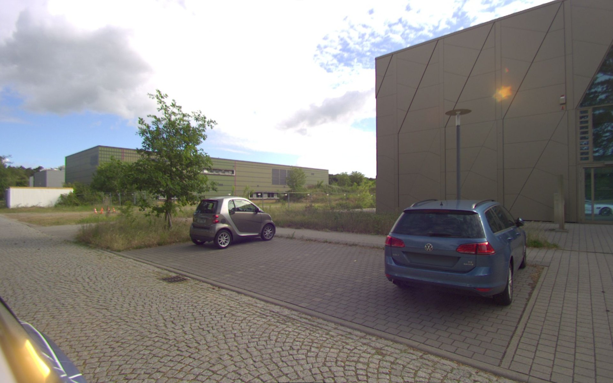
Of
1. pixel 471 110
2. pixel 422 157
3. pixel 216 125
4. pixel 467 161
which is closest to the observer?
pixel 471 110

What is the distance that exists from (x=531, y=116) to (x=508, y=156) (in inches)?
78.0

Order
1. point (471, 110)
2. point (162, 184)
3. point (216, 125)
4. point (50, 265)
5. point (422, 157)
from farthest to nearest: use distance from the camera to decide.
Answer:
point (422, 157) > point (216, 125) > point (162, 184) > point (471, 110) > point (50, 265)

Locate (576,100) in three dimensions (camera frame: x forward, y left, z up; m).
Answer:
(13.93, -12.00, 3.82)

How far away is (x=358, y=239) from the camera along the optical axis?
35.9ft

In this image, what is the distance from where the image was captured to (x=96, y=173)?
48.5 meters

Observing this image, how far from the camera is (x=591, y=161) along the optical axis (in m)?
13.6

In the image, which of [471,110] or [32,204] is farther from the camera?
[32,204]

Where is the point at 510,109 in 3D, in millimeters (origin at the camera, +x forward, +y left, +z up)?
(15534, -10204, 3819)

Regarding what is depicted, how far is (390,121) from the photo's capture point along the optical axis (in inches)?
777

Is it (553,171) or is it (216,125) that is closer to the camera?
(216,125)

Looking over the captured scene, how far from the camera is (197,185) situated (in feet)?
41.6

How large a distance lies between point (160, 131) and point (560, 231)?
15.3 metres

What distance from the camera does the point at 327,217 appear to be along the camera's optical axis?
48.0ft

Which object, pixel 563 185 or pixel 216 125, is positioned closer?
pixel 216 125

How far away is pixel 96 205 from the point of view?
41493mm

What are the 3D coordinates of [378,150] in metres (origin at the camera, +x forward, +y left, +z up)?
(20.24, -4.90, 2.46)

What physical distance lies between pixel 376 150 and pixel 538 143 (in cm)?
831

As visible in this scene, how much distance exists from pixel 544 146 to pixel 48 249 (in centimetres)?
2006

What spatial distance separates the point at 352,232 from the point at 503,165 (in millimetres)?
8974

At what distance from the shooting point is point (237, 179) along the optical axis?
3078 inches

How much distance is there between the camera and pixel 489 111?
53.1ft

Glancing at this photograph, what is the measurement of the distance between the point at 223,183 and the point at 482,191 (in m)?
64.9
